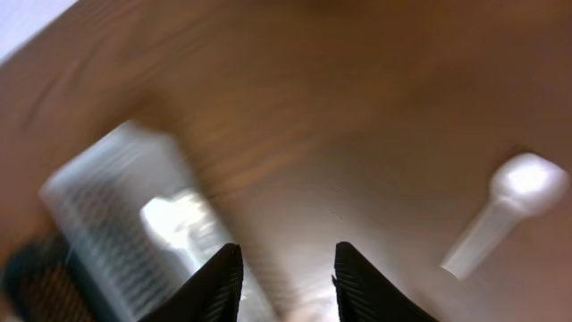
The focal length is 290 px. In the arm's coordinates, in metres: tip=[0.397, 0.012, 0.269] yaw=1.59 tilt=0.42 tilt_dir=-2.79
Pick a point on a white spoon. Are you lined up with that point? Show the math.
White spoon: pixel (529, 182)
Spot straight below the gripper: (316, 179)
Offset right in the picture ≈ 0.250 m
Offset up in the picture ≈ 0.000 m
Picture right, in the arm's axes = (cos(yaw), sin(yaw)) = (cos(1.59), sin(1.59)) = (-0.019, 1.000)
Picture up, in the arm's axes = (-sin(yaw), cos(yaw)) = (-1.000, -0.019)
Move = offset right × picture right + offset up × picture up = 0.250 × (-0.019, 1.000) + 0.000 × (-1.000, -0.019) = (-0.005, 0.250) m
Goal = tip + move = (0.397, 0.012) + (-0.005, 0.250) = (0.392, 0.262) m
Length of the move = √((-0.005)² + 0.250²) = 0.250 m
Lined up (within 0.02 m)? 0.250 ≥ 0.02, so no
